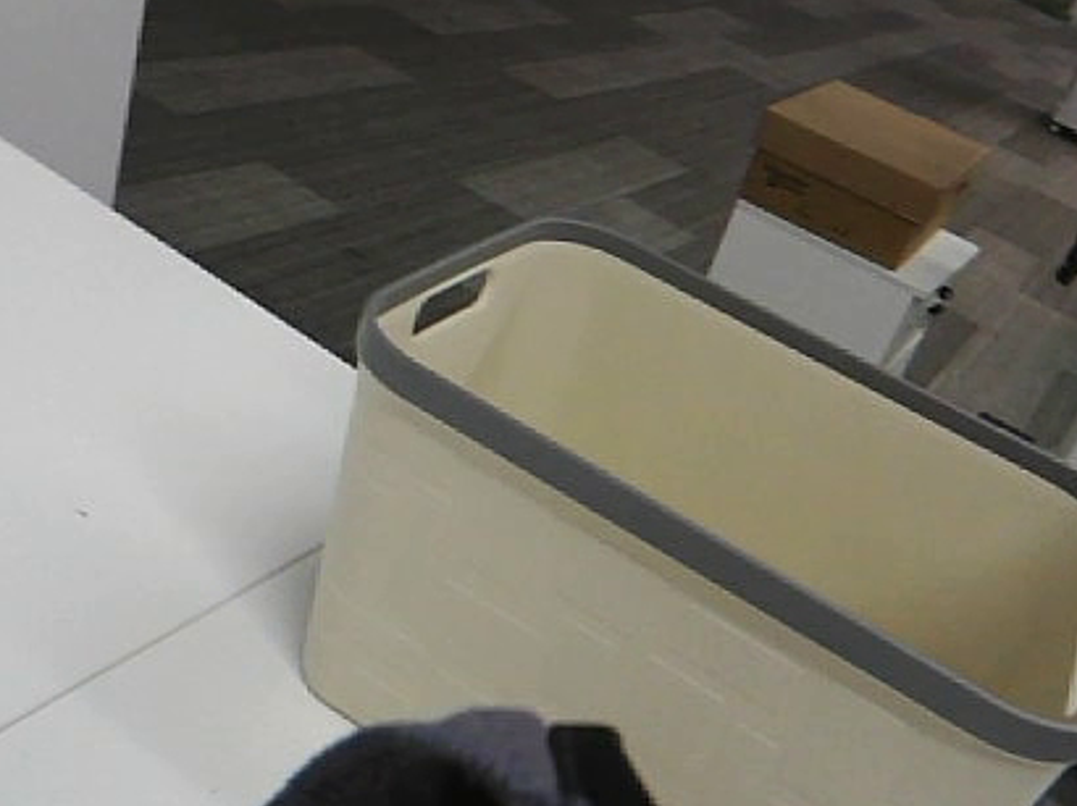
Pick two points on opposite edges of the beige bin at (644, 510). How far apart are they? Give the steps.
True size ≈ 32.0 cm
Opposite edges: (357, 387), (1042, 787)
Size in the image = √((1042 − 357)² + (787 − 387)²) = 793 px
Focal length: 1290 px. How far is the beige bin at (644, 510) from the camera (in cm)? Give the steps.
Distance from the camera = focal length × true size ÷ size in the image = 1290 × 32.0 ÷ 793 = 52.1 cm
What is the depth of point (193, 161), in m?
2.811
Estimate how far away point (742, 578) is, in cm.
51.0
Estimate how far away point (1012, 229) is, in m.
4.349
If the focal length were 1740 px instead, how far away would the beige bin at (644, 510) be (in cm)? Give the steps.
Distance from the camera = focal length × true size ÷ size in the image = 1740 × 32.0 ÷ 793 = 70.2 cm
